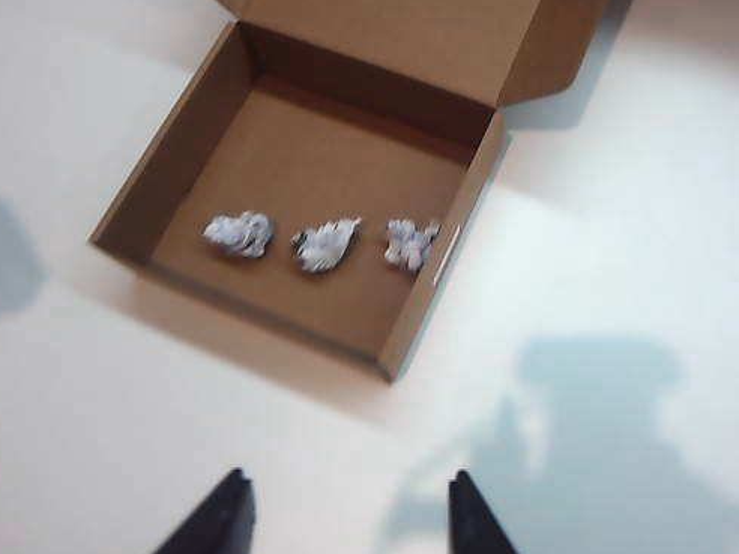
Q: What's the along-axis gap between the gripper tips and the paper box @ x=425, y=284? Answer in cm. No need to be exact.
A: Approximately 26 centimeters.
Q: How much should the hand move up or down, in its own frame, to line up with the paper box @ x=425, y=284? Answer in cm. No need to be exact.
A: 15 centimeters down.
